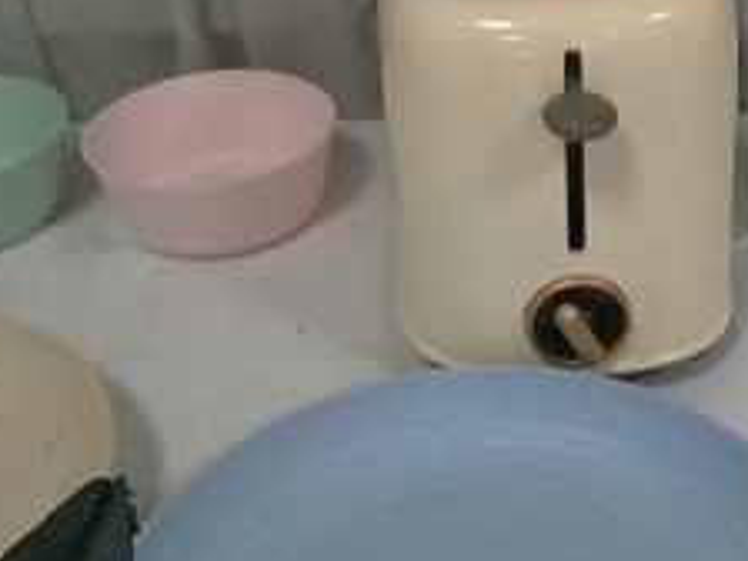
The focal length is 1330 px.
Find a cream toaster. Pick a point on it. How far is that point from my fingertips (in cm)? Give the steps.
Where the fingertips would meet: at (616, 488), depth ≈ 10.0 cm
Cream toaster: at (559, 81), depth ≈ 45.0 cm
Forward = object depth - fingertip depth = 45.0 - 10.0 = 35.0 cm
Right of the fingertips ≈ 0.8 cm
Down from the fingertips ≈ -5.9 cm
Straight-line distance = √(forward² + right² + down²) = √(35.0² + 0.8² + (-5.9)²) = 35.5 cm
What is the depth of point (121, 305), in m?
0.586
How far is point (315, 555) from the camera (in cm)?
44.4
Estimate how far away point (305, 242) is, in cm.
62.8
